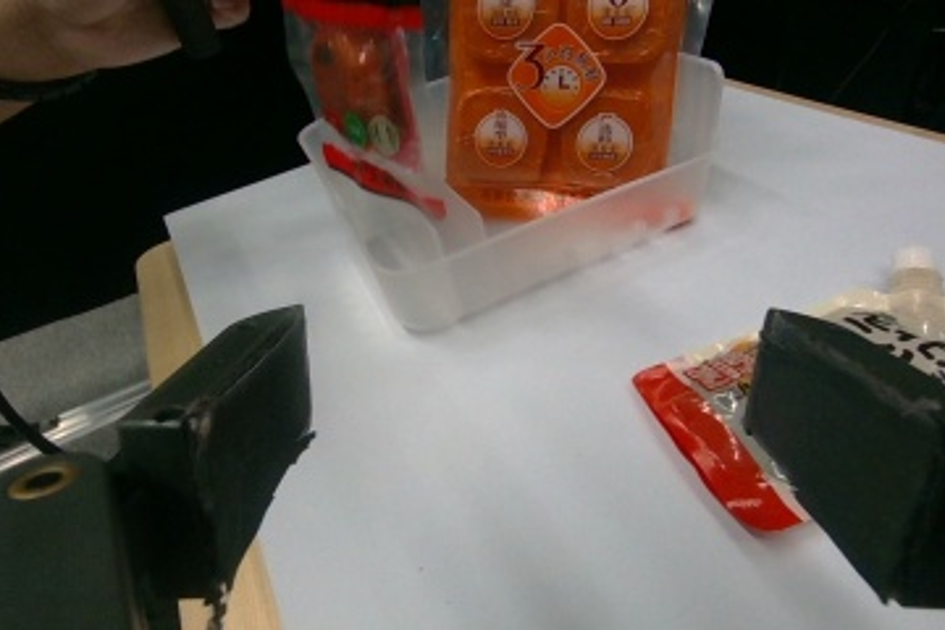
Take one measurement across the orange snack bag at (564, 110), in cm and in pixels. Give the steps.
Physical size ≈ 14.3 cm
Edge pixels: (450, 110), (670, 110)
Size in pixels = 670 - 450 = 220 px
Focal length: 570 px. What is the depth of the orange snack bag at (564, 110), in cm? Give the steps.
Distance from the camera = focal length · physical size / size in pixels = 570 · 14.3 / 220 = 37.0 cm
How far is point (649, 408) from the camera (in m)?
0.262
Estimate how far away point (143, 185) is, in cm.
119.1
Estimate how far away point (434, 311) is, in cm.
31.6
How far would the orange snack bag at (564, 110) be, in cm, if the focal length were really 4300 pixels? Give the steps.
Distance from the camera = focal length · physical size / size in pixels = 4300 · 14.3 / 220 = 279.5 cm
